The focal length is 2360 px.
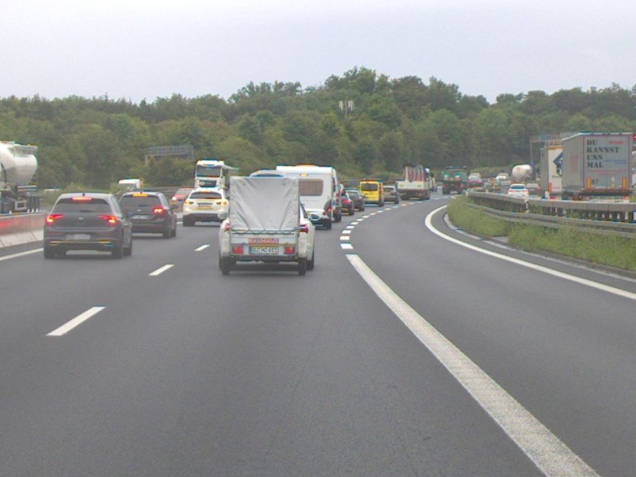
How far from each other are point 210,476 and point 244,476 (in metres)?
0.20

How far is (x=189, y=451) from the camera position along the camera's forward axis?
13.7 metres

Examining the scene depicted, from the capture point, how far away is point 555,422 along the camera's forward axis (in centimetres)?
1553

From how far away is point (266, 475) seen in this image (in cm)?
1275

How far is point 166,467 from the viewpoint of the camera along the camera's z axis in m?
12.9

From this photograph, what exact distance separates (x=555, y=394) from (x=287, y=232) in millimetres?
24050

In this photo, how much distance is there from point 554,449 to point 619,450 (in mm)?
418

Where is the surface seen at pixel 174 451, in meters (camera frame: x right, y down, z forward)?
(-0.84, 1.25, 13.89)

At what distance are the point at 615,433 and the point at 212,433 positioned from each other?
2.55 metres

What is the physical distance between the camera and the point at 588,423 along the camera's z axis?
50.7ft

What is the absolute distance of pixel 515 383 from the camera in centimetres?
1887

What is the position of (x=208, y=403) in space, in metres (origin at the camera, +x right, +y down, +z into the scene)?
(-0.78, 1.17, 16.96)

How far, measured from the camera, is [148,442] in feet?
46.8

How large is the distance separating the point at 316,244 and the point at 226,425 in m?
26.5

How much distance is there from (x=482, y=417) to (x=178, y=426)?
2.21 metres

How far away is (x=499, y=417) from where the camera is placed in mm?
15900

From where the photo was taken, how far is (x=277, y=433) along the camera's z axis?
14.6 m

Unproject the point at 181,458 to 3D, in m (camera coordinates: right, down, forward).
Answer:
(-0.78, 1.24, 13.46)
